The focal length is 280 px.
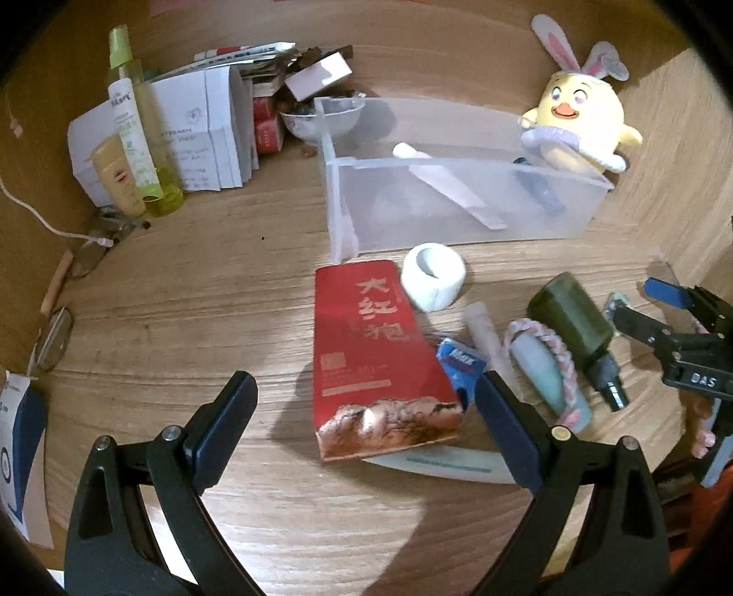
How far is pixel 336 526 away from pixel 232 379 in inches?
3.29

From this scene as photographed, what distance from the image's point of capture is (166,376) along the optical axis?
13.7 centimetres

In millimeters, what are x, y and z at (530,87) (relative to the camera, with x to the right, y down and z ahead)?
(277, -352, 315)

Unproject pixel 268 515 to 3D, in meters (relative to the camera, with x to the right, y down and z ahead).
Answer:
(-0.047, 0.104, 0.098)

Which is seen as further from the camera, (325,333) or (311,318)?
(311,318)

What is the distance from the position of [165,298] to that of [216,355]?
7.4 centimetres

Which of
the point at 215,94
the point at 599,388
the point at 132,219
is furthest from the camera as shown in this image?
the point at 132,219

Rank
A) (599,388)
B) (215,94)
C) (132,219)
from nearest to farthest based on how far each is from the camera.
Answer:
(599,388), (215,94), (132,219)

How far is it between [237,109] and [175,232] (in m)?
0.132

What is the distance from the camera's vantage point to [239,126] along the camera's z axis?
21.8cm

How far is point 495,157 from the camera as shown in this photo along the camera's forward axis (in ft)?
1.015

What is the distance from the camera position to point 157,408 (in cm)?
12.4

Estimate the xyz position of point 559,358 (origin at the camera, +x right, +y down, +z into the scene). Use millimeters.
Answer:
(109, 35, 130)

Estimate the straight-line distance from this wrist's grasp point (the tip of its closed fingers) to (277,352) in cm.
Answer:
5.6

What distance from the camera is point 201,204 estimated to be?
0.244 meters

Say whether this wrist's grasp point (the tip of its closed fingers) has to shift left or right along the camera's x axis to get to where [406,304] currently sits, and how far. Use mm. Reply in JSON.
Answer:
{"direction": "right", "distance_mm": 23}

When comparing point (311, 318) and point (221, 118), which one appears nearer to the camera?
point (311, 318)

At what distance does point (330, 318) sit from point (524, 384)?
0.394 feet

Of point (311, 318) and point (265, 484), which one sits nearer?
point (265, 484)

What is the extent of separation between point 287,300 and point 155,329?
0.335 ft

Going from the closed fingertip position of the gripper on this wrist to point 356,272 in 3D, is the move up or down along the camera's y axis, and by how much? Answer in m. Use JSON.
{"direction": "up", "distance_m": 0.050}

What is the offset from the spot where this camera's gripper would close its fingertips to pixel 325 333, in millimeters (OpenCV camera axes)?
(-21, -16, 10)

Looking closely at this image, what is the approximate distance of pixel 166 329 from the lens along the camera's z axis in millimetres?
157

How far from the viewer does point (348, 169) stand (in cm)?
13.6

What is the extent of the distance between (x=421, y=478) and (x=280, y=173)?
0.982ft

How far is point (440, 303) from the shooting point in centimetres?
16.6

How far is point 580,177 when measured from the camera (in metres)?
0.163
